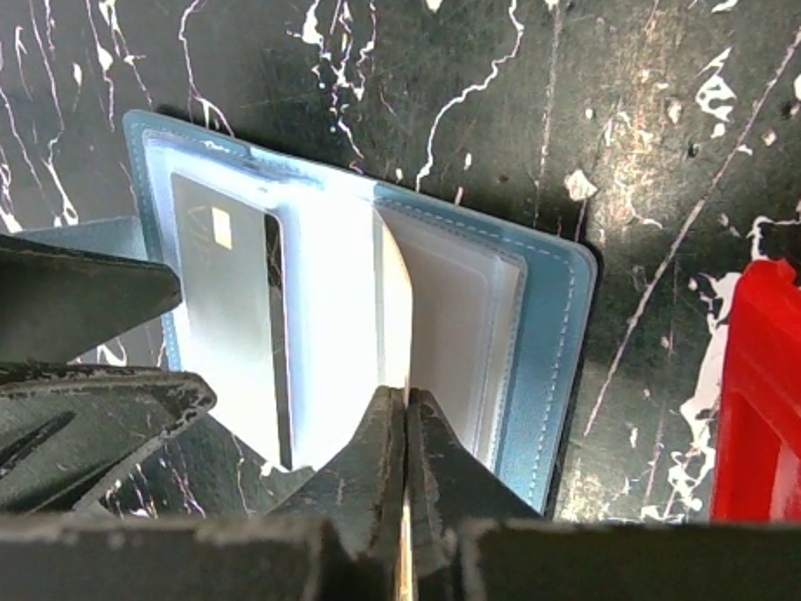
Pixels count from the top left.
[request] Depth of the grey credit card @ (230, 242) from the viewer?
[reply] roughly 0.203 m
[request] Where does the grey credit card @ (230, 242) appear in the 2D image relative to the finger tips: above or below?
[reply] above
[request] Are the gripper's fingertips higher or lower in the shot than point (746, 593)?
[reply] higher
